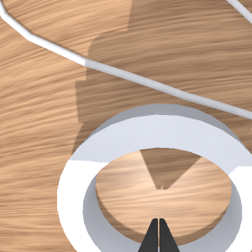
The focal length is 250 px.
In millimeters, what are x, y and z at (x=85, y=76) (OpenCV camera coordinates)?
(-20, -24, 117)

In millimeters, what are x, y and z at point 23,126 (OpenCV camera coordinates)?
(-58, -1, 130)

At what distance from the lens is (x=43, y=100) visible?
0.408 feet

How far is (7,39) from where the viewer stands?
11.9 cm

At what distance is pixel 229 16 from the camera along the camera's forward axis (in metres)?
0.098

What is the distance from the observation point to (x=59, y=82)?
0.120 metres

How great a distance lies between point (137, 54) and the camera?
11.0cm

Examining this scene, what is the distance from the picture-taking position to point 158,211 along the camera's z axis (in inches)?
5.16

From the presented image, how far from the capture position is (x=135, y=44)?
109 millimetres

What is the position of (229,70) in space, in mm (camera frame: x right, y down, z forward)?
(47, -27, 105)

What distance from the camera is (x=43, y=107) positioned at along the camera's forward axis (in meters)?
0.125

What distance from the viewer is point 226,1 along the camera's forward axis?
0.316 ft
